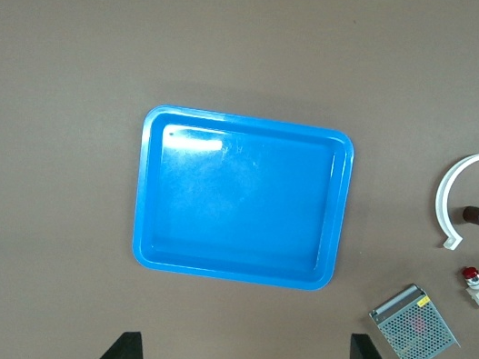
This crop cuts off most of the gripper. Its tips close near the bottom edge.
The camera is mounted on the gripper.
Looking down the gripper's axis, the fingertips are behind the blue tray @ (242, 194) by 43.6 cm.
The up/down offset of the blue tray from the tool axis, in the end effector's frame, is 6.5 cm up.
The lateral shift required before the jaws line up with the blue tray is 3.4 cm to the left.
